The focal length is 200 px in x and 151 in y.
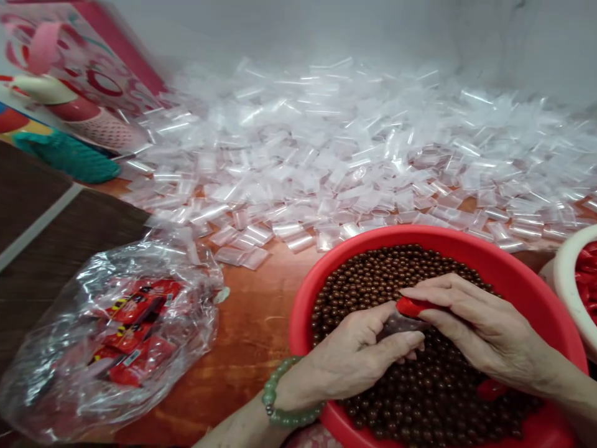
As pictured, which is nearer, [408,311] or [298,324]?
[408,311]

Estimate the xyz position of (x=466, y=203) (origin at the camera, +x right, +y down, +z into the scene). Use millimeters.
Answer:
(393, -65, 394)

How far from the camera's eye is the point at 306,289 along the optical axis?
25.8cm

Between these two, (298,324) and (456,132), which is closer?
(298,324)

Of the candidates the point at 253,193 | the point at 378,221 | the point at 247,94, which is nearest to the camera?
the point at 378,221

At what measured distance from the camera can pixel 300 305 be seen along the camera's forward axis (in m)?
0.250

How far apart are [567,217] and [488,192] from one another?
17.9 cm

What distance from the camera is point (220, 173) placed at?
0.552 m

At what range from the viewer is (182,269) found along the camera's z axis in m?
0.392

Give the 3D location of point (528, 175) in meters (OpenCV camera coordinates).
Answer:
(0.529, -0.152, 0.356)

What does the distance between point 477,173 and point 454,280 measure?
444 millimetres

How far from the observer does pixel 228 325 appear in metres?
0.374

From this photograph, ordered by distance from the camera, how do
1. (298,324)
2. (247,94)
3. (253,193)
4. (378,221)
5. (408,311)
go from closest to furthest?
(408,311)
(298,324)
(378,221)
(253,193)
(247,94)

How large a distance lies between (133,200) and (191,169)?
15.1 cm

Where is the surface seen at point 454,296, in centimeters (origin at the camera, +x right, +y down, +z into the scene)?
(11.7, 7.3, 12.7)

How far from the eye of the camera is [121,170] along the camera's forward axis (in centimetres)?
63.9

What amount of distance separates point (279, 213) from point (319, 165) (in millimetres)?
162

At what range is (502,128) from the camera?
0.371m

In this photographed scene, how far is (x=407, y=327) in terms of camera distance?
167mm

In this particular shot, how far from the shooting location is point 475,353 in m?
0.117

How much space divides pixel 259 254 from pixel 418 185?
0.401m

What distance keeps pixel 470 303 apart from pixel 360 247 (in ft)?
0.562
